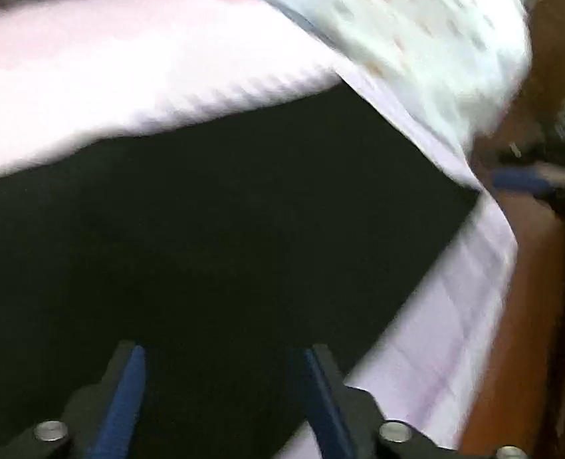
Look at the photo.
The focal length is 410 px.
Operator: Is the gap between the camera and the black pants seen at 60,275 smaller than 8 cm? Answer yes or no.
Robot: No.
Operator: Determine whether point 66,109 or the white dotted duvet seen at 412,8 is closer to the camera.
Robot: That would be point 66,109.
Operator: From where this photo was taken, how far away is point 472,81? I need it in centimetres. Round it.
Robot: 72 cm, roughly.
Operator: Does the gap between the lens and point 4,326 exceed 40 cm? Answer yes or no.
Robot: No.
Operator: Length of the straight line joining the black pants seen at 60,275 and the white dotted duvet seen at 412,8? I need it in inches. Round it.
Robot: Somewhere around 34 in.
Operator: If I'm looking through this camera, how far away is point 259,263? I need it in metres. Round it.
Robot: Roughly 0.23 m.
